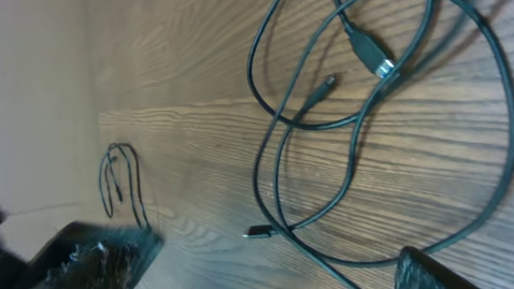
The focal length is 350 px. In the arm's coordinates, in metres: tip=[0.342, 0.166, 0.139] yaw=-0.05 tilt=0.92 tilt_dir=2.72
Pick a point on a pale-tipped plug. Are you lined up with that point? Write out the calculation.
Pale-tipped plug: at (373, 54)
Spot straight below the gripper: (479, 176)
Error right in the picture: about -0.066 m
Error up in the picture: about 0.069 m
Picture right, in the arm's axes = (cos(yaw), sin(yaw)) = (cos(-0.05), sin(-0.05)) = (0.999, -0.050)
Picture up, in the arm's axes = (-sin(yaw), cos(yaw)) = (0.050, 0.999)
Move = error right * picture right + error up * picture up = -0.066 * (0.999, -0.050) + 0.069 * (0.050, 0.999) = (-0.062, 0.072) m
Goal = tip + move = (0.342, 0.166) + (-0.062, 0.072) = (0.280, 0.238) m
Length of the move = sqrt((-0.062)^2 + 0.072^2) = 0.095 m
Lined up (within 0.02 m)? 0.095 >= 0.02, so no
